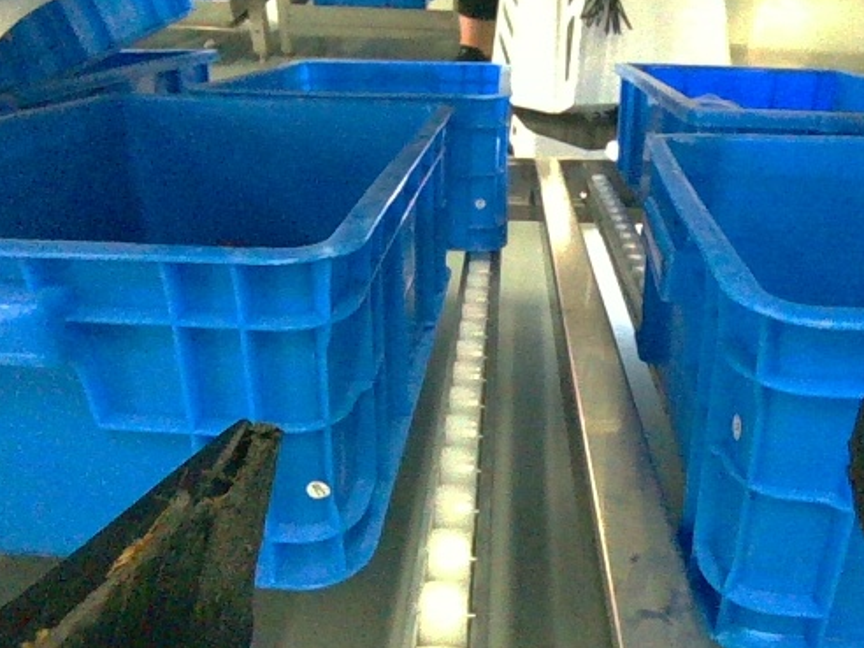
* **gripper advance to level with the blue box seen at (157, 271):** 14.8 cm
* **the blue box seen at (157, 271) lateral position vs fingertips:** 13.3 cm left
